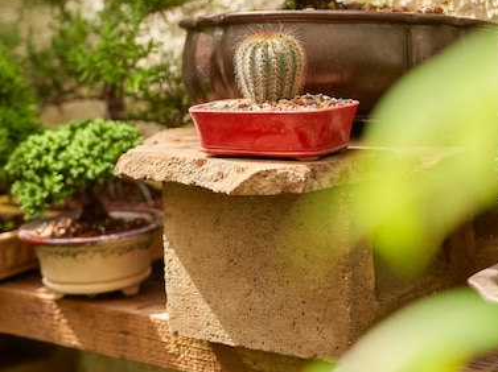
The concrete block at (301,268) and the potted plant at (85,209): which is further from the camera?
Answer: Of the concrete block at (301,268) and the potted plant at (85,209), the one with the larger depth is the potted plant.
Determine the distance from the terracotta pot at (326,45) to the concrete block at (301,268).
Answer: The distance of the terracotta pot at (326,45) from the concrete block at (301,268) is about 8.4in.
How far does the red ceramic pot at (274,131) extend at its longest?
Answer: The longest measurement of the red ceramic pot at (274,131) is around 5.3in.
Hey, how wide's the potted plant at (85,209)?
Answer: The potted plant at (85,209) is approximately 5.5in in width.
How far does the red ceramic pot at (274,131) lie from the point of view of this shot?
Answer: From the look of it, the red ceramic pot at (274,131) is 42.5in from the camera.
